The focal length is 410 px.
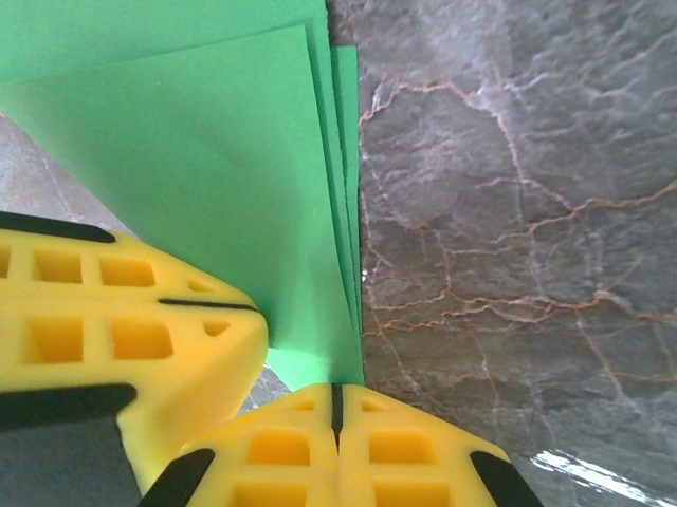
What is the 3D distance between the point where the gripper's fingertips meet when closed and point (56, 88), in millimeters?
98

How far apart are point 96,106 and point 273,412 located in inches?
2.97

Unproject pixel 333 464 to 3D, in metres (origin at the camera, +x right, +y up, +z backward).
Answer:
(-0.001, -0.032, -0.060)

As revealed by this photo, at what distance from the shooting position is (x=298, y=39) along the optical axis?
6.4cm

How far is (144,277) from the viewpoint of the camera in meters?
0.089

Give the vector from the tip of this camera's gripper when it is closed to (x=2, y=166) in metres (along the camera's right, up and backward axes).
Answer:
(-0.109, 0.062, -0.038)

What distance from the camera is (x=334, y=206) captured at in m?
0.074

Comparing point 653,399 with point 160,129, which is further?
point 160,129

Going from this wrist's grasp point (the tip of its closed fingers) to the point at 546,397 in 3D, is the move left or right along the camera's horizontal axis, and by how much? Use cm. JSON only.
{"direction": "right", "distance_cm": 3.4}

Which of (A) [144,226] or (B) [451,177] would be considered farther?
(A) [144,226]

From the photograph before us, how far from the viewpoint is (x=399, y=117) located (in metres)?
0.064

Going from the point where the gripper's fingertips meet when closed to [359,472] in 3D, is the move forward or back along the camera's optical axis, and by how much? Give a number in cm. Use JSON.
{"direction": "back", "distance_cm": 3.5}

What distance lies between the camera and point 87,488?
0.057 m

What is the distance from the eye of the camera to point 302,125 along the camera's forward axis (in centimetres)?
7.0

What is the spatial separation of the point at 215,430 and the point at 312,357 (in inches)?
1.07

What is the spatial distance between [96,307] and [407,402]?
6.1 cm

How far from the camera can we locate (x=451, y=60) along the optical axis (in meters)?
0.057

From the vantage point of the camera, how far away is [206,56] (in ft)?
0.238

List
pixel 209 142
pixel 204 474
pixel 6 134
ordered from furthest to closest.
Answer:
pixel 6 134 → pixel 209 142 → pixel 204 474

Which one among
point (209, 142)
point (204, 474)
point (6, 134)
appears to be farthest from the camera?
point (6, 134)

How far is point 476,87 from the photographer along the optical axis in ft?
0.187

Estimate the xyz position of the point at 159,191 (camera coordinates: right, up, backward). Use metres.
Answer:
(-0.041, 0.013, -0.091)

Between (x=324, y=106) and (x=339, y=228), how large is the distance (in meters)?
0.021

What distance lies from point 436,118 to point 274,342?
0.061 meters

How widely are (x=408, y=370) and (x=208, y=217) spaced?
0.170 ft

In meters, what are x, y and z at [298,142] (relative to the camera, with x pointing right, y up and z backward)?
(-0.008, 0.019, -0.071)

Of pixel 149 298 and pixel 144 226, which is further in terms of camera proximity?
pixel 144 226
